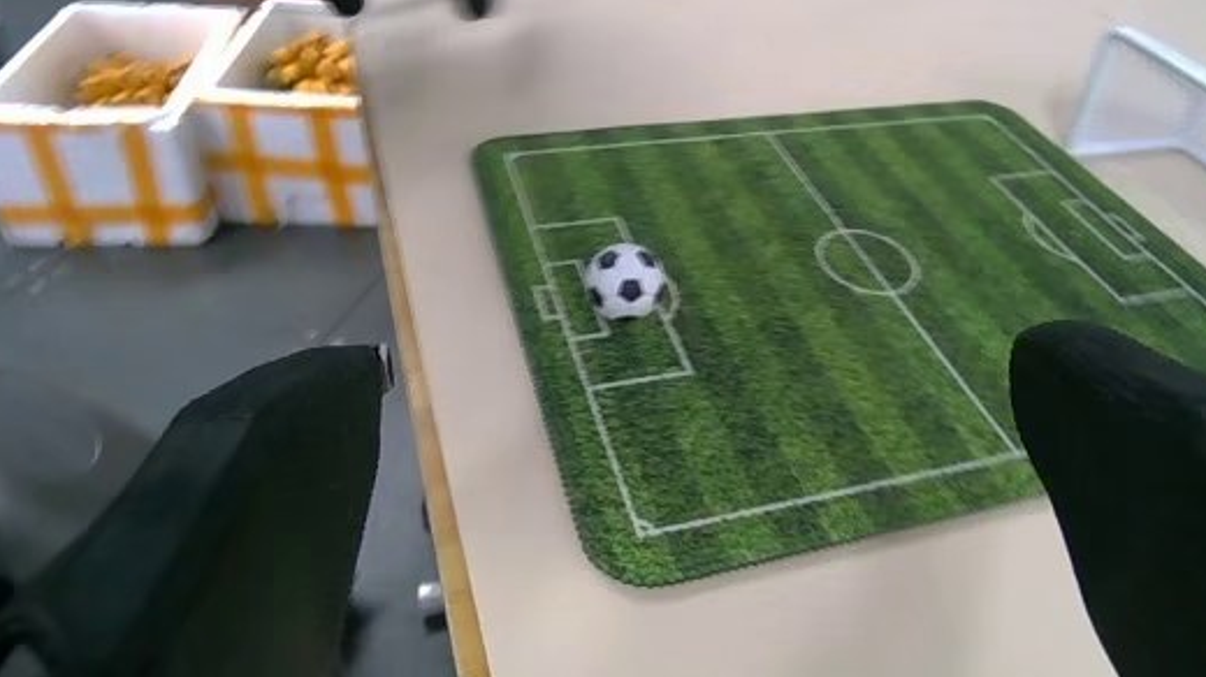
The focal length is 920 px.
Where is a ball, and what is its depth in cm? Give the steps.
Position in the image: (622, 277)
Edges: (585, 281), (666, 281)
Span in pixels = 666 - 585 = 81 px
Real span: about 2.4 cm
Distance from the camera = focal length * real span / span in pixels = 920 * 2.4 / 81 = 27.3 cm
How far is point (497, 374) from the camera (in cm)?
25.1
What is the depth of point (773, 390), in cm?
25.3
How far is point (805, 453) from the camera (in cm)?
23.6
